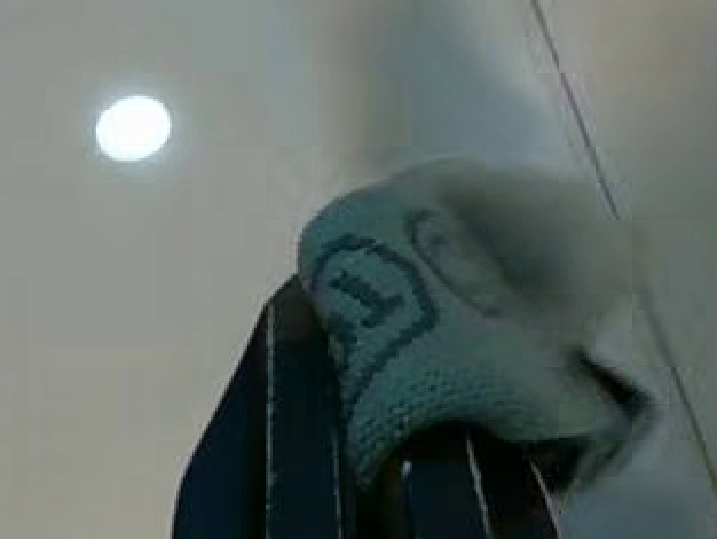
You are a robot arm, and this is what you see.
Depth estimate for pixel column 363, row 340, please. 8.2 centimetres
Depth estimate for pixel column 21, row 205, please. 77.6 centimetres
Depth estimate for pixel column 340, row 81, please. 78.2 centimetres
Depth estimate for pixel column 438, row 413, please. 7.6 centimetres
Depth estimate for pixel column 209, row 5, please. 78.4 centimetres
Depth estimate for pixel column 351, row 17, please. 78.4 centimetres
